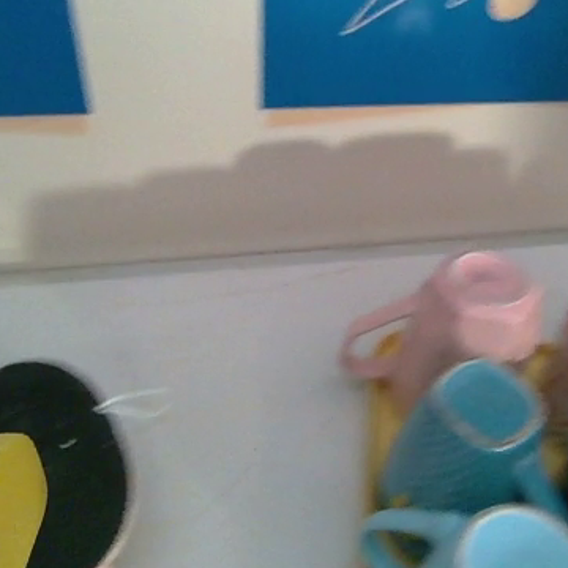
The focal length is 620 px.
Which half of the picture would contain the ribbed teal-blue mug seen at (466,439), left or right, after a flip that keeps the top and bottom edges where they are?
left

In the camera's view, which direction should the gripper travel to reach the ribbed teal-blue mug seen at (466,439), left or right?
right

